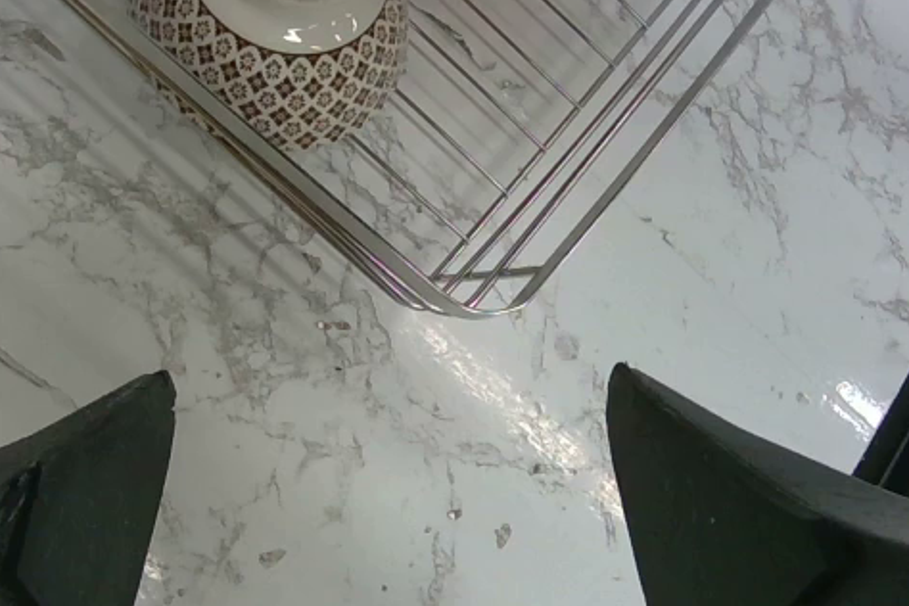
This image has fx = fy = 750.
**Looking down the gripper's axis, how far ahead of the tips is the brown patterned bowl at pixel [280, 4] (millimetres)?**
The forward distance from the fingertips along the tool axis to the brown patterned bowl at pixel [280, 4] is 159 mm.

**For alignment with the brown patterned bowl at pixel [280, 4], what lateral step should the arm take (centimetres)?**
In the left-right direction, the brown patterned bowl at pixel [280, 4] is displaced from the claw by 3.8 cm to the left.

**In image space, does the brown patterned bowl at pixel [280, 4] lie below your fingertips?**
No.

